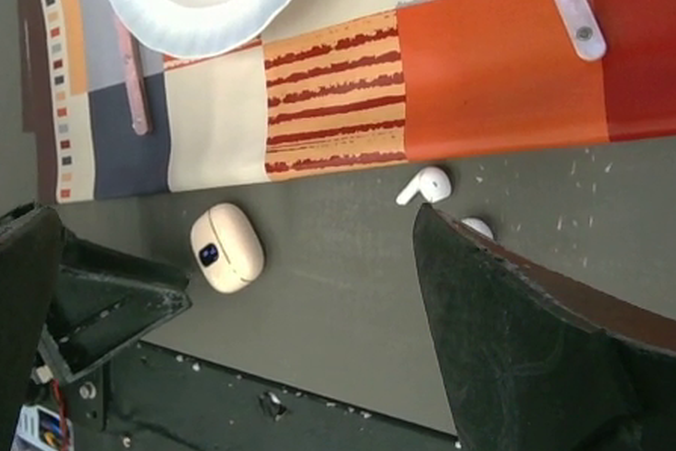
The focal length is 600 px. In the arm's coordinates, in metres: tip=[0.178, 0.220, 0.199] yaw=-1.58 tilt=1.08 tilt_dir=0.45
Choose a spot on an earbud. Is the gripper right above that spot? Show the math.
Earbud: pixel (428, 182)
Where the gripper would land: (483, 194)
Offset right in the image ≈ -0.023 m
Offset up in the image ≈ 0.006 m
Image right, in the arm's axes = (cos(yaw), sin(yaw)) = (cos(-1.58), sin(-1.58)) = (-0.009, -1.000)
Image up, in the arm's axes = (-sin(yaw), cos(yaw)) = (1.000, -0.009)
Move = offset right × image right + offset up × image up = -0.023 × (-0.009, -1.000) + 0.006 × (1.000, -0.009) = (0.006, 0.023) m
Goal = tip + move = (0.178, 0.220) + (0.006, 0.023) = (0.184, 0.243) m
Distance to move = √(0.006² + 0.023²) = 0.024 m
Lined up (within 0.02 m)? 0.024 ≥ 0.02, so no
